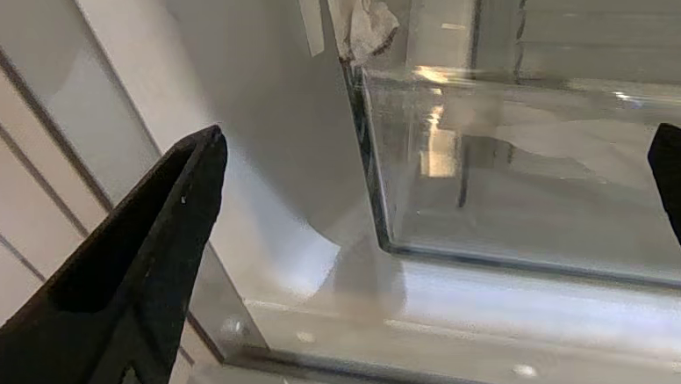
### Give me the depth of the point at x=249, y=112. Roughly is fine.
15 cm

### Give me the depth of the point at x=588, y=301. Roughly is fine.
17 cm

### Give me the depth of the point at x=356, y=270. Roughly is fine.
19 cm

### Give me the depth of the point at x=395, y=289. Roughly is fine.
19 cm

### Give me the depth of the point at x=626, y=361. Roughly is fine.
17 cm

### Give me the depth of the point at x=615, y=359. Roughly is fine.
17 cm

